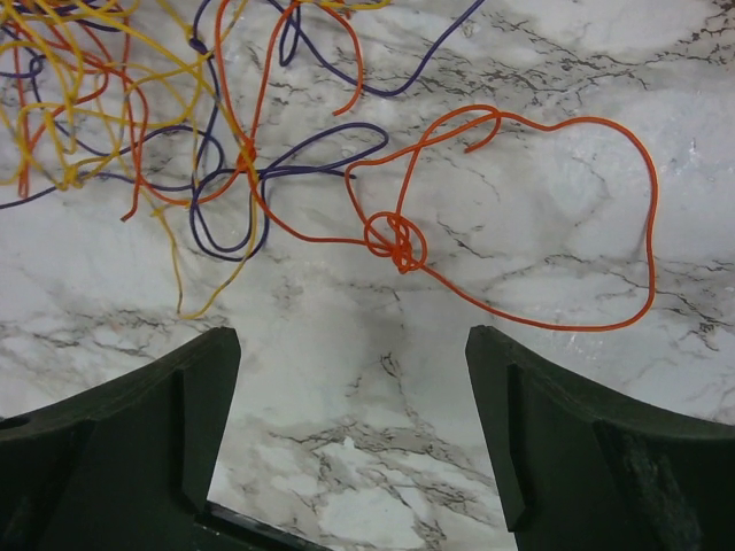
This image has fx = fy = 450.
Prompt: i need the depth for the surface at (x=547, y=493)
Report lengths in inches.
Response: It's about 3.4 in away.

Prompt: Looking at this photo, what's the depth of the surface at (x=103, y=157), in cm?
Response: About 22.3 cm.

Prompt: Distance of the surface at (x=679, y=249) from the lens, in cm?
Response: 18.3 cm.

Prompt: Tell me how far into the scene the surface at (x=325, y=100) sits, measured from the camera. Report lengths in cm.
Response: Depth: 19.6 cm.

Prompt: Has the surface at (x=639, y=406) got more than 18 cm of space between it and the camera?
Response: No

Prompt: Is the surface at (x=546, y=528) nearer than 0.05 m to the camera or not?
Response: No

